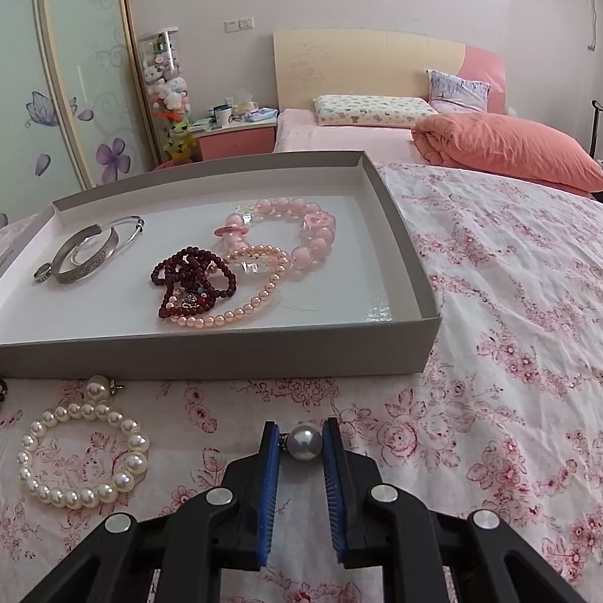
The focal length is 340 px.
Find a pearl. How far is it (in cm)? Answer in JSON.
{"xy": [303, 440], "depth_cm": 11.7}
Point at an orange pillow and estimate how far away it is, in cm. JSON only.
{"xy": [495, 144], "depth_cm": 79.4}
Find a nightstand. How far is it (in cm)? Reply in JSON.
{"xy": [237, 139], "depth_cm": 160.2}
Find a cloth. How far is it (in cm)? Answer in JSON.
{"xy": [571, 403], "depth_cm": 12.6}
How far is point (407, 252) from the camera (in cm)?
15.8
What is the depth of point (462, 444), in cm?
12.2
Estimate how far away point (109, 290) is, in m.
0.199
